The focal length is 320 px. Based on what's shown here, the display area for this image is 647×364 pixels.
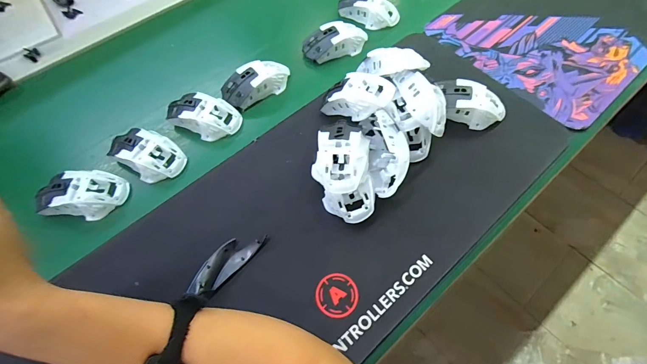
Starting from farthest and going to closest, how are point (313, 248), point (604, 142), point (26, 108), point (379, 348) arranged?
point (604, 142), point (26, 108), point (313, 248), point (379, 348)

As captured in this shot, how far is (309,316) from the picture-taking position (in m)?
0.351

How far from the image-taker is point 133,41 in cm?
58.1

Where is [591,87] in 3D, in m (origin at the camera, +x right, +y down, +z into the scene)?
(0.410, -0.145, 0.483)

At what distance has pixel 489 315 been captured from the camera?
38.71 inches

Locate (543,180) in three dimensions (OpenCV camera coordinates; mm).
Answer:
(293, -3, 420)

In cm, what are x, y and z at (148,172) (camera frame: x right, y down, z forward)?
(-23.7, -1.4, 42.7)

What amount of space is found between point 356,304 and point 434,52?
416 millimetres

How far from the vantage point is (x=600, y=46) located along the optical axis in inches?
20.49

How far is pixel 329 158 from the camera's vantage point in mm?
369

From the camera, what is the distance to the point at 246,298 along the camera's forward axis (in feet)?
1.192

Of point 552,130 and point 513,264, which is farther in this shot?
point 513,264

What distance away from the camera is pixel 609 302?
997 millimetres

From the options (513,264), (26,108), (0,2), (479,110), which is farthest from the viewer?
(513,264)

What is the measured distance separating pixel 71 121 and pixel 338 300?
625mm

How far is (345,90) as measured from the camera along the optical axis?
1.362ft

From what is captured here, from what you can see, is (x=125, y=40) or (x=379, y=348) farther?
(x=125, y=40)

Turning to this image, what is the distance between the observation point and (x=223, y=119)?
469 mm

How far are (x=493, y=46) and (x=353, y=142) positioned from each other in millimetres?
338

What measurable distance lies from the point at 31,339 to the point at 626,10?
0.920 m

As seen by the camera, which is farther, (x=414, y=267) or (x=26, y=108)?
(x=26, y=108)

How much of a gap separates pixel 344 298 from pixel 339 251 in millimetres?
55

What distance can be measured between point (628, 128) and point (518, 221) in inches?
25.22
